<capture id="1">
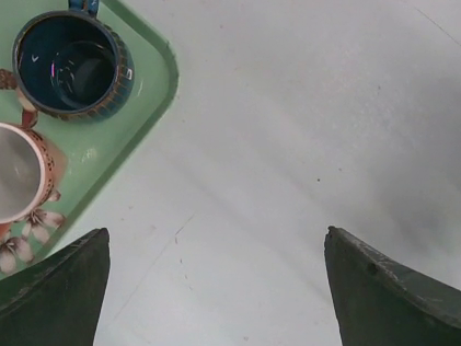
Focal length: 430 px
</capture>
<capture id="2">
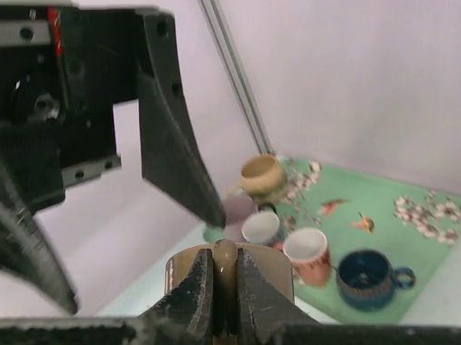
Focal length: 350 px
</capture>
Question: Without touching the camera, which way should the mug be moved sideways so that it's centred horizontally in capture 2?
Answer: left

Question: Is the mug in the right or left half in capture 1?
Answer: left

